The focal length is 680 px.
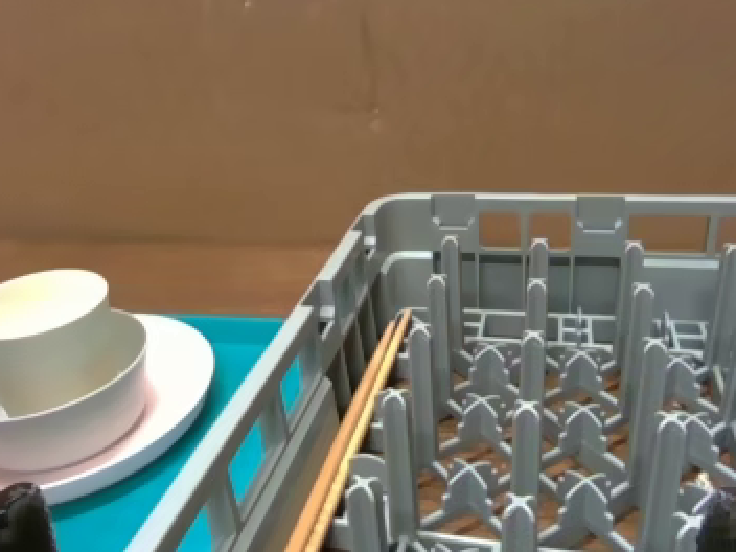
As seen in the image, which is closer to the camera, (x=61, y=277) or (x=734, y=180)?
(x=61, y=277)

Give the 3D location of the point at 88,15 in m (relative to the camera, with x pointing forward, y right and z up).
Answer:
(0.613, -0.253, 0.237)

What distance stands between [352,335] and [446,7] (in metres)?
0.297

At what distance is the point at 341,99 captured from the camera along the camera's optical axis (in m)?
0.594

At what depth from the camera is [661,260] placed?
1.418 ft

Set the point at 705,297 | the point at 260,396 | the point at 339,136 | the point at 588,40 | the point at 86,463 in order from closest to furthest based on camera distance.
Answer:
the point at 260,396, the point at 86,463, the point at 705,297, the point at 588,40, the point at 339,136

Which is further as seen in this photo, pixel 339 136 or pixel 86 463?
pixel 339 136

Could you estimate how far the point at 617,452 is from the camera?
0.356 meters

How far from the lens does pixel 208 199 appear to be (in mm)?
669

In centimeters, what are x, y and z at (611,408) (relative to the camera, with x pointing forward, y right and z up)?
(38.2, 13.7, -7.5)

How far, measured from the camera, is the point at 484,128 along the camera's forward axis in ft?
1.896

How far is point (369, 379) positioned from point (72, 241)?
46.9 centimetres

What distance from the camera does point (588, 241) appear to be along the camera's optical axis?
44.0 centimetres

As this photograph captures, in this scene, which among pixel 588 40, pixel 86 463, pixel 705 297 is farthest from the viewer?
pixel 588 40

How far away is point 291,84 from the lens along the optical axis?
59.8 cm

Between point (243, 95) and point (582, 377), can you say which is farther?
point (243, 95)

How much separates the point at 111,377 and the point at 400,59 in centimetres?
34.7

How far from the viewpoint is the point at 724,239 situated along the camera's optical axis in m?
0.440

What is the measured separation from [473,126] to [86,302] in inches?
13.77

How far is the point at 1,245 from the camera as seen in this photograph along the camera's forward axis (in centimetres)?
73.5

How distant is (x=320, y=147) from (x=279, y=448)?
376 millimetres

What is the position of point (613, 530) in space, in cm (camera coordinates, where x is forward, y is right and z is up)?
(29.4, 10.7, -11.0)

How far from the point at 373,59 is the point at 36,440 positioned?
15.32 inches
